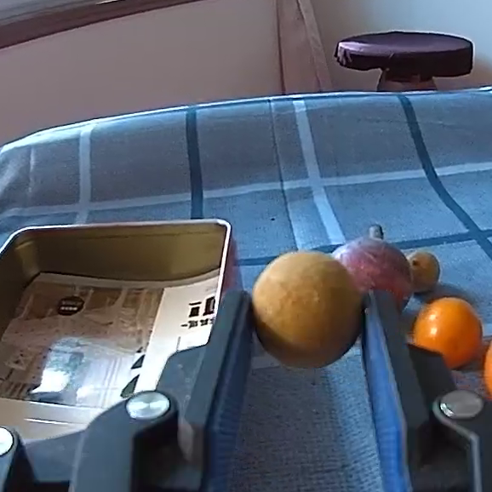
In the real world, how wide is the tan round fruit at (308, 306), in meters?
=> 0.023 m
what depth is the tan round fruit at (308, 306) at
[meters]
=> 0.108 m
